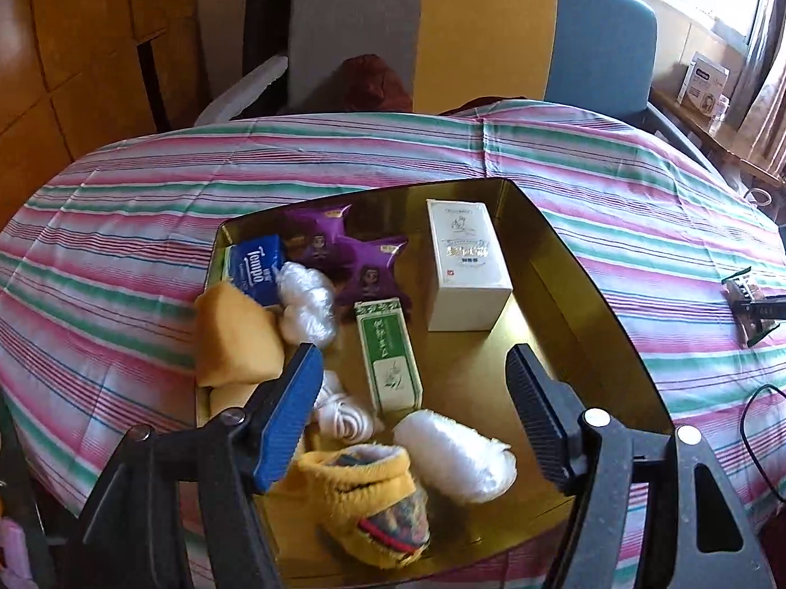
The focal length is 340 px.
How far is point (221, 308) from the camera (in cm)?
18.0
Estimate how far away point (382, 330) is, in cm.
21.8
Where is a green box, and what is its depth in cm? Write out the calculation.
Location: (390, 355)
Endpoints: (364, 361), (412, 350)
Span in pixels = sqrt((412 - 364)**2 + (361 - 350)**2) = 49 px
Actual span ~ 3.1 cm
Distance = focal length * actual span / span in pixels = 340 * 3.1 / 49 = 21.5 cm
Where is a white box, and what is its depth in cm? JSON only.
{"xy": [469, 266], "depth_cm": 23.5}
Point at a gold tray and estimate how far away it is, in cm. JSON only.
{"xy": [578, 313], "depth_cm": 25.2}
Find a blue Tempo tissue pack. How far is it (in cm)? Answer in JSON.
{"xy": [255, 269], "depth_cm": 25.1}
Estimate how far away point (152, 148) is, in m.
0.450
